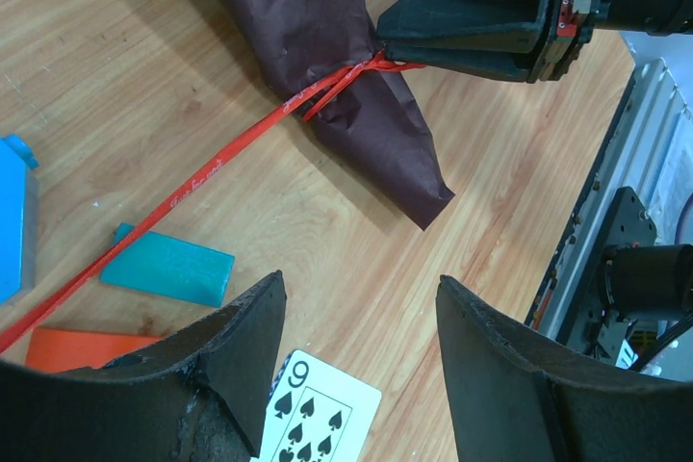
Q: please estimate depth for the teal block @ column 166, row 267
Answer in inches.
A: 7.0 inches
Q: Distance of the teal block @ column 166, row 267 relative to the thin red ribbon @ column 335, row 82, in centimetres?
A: 12.1 centimetres
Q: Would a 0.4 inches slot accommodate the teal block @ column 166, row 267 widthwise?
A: no
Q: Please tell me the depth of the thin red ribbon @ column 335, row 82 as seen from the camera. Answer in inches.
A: 8.4 inches
